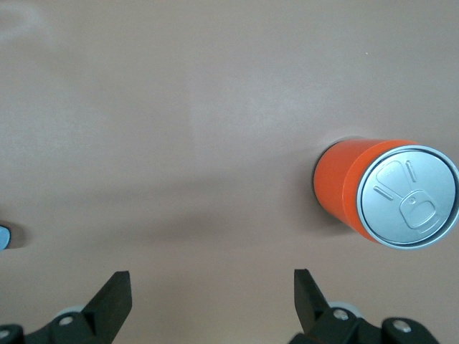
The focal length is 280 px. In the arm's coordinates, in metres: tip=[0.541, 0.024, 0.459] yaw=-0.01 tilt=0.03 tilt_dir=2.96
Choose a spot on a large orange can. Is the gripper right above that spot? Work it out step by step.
Large orange can: pixel (392, 189)
Going straight down, the gripper lands at: (230, 176)
Gap right in the picture ≈ 0.253 m
Gap up in the picture ≈ 0.004 m
Picture right, in the arm's axes = (cos(yaw), sin(yaw)) = (cos(-0.01), sin(-0.01)) = (1.000, -0.010)
Picture up, in the arm's axes = (-sin(yaw), cos(yaw)) = (0.010, 1.000)
Move = gap right × picture right + gap up × picture up = 0.253 × (1.000, -0.010) + 0.004 × (0.010, 1.000) = (0.253, 0.001) m
Goal = tip + move = (0.541, 0.024) + (0.253, 0.001) = (0.794, 0.025) m
Distance to move = √(0.253² + 0.001²) = 0.253 m
Lined up (within 0.02 m)? 0.253 ≥ 0.02, so no
